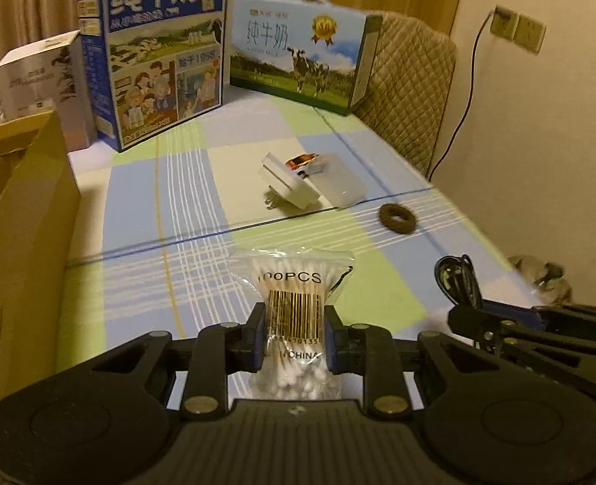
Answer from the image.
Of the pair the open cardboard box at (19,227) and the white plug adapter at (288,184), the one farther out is the white plug adapter.
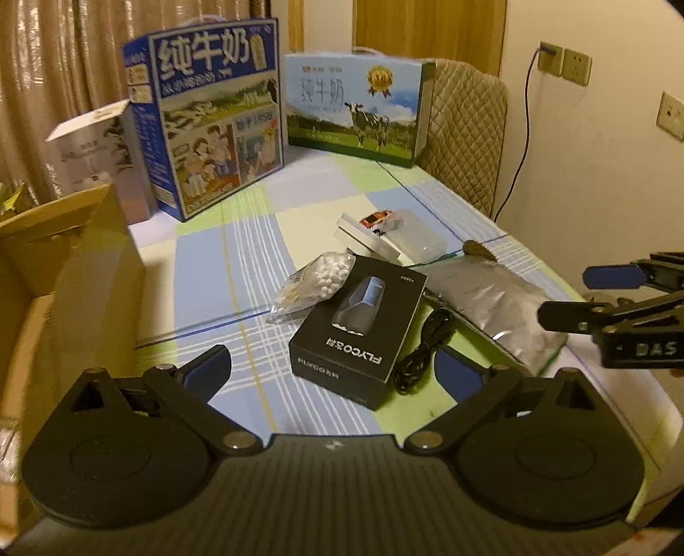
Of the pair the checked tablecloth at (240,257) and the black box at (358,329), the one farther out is the checked tablecloth.
